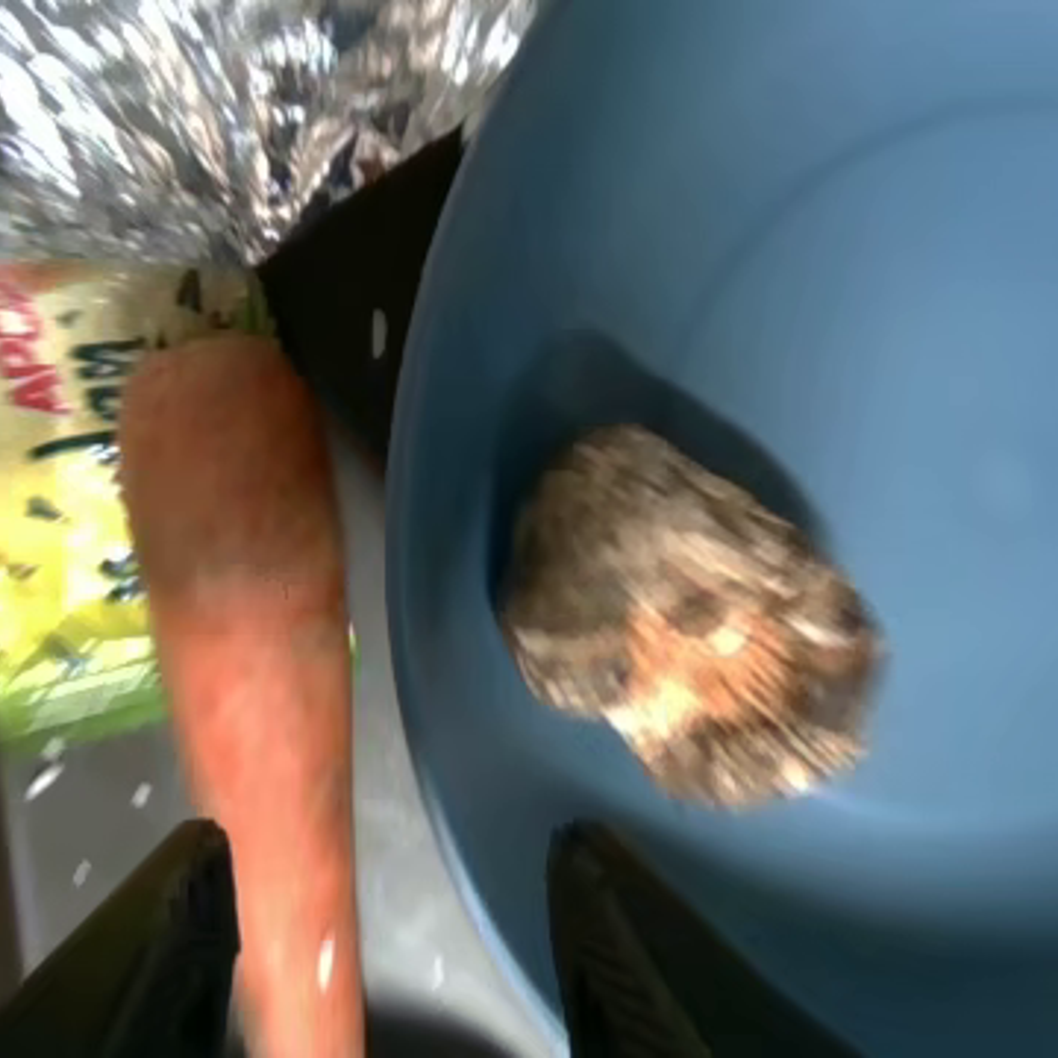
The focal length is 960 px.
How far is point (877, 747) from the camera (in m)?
0.160
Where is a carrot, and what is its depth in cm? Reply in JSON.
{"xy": [230, 504], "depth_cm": 12.0}
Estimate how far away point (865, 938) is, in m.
0.156
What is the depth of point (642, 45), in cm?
12.2
